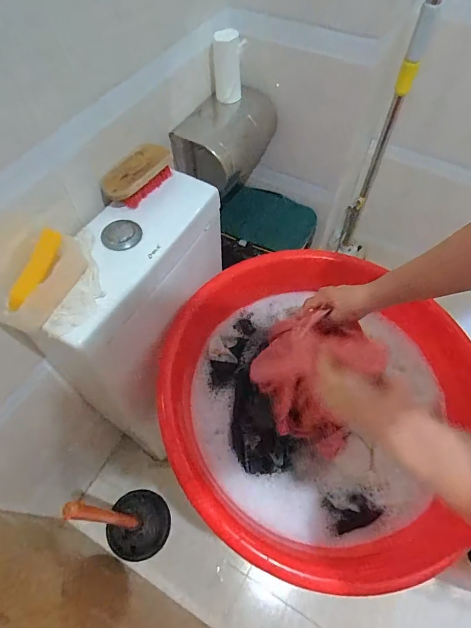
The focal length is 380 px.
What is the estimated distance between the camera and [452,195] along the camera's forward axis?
1374 millimetres

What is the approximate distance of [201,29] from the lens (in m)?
0.612

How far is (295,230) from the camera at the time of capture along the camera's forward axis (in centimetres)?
97.0

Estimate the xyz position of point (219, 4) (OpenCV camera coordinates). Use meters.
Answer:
(-0.025, -0.480, 0.583)

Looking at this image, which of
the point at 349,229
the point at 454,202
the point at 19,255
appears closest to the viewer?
the point at 19,255

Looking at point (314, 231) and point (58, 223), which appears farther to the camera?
point (314, 231)

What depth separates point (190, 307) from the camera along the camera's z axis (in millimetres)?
662

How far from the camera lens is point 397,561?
0.485 m

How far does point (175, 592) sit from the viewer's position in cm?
89.6

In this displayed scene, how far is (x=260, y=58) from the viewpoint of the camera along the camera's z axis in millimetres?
703

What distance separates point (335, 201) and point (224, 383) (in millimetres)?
565

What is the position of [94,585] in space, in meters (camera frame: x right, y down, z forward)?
(-0.251, 0.483, 0.668)

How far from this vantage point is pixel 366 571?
47.7cm

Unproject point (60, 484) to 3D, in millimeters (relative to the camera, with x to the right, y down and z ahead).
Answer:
(-437, 424, 934)

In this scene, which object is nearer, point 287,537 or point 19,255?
point 19,255

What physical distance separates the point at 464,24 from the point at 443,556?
84.8 centimetres

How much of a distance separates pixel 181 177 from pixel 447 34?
540 mm

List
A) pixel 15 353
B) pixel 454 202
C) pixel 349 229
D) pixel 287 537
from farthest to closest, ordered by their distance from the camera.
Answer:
pixel 454 202
pixel 349 229
pixel 15 353
pixel 287 537

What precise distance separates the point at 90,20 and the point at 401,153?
0.664 meters

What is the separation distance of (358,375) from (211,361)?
369mm

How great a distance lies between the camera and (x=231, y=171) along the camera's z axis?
0.726 m

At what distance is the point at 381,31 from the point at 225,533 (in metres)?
0.899

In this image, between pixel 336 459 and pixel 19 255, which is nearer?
pixel 19 255
